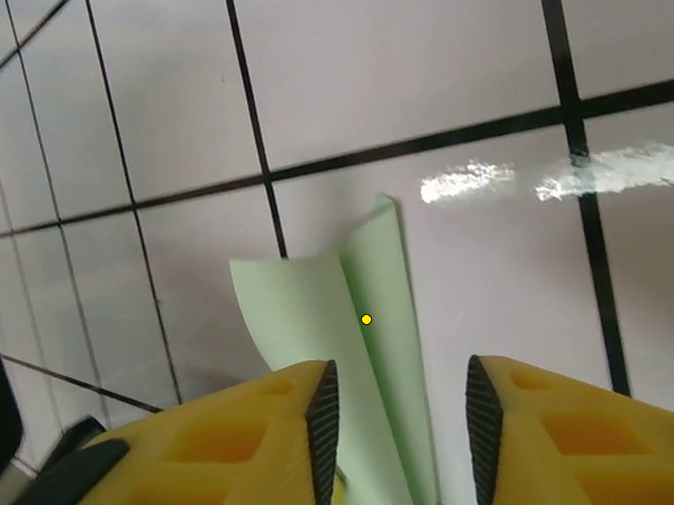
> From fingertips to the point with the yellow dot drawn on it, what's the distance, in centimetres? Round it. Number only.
6
